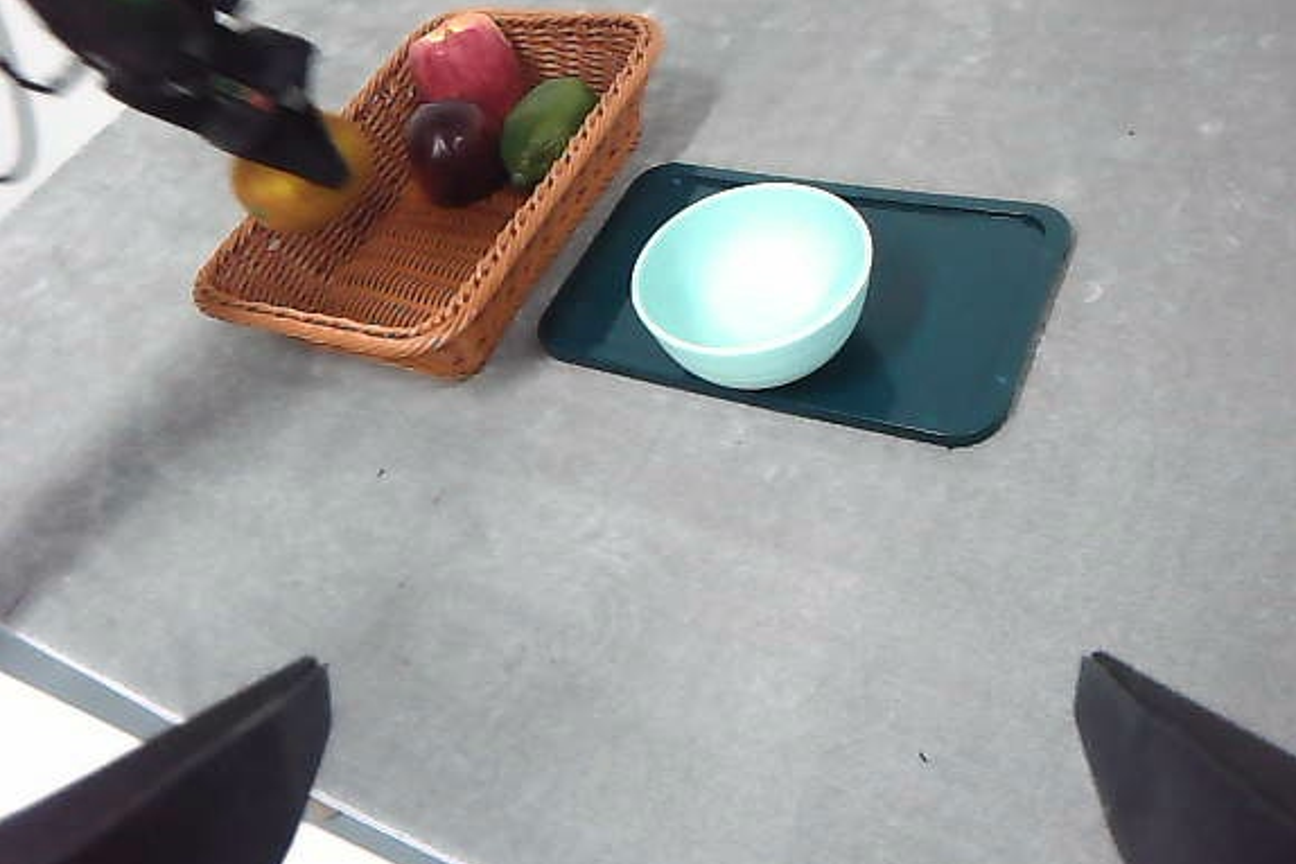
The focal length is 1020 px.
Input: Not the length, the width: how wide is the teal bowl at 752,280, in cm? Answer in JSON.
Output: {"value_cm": 12.0}
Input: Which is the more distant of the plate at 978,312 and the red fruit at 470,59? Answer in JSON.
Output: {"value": "red fruit"}
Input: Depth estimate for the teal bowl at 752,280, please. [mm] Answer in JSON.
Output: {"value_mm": 553}
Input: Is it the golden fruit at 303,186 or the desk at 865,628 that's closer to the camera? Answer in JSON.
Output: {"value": "desk"}
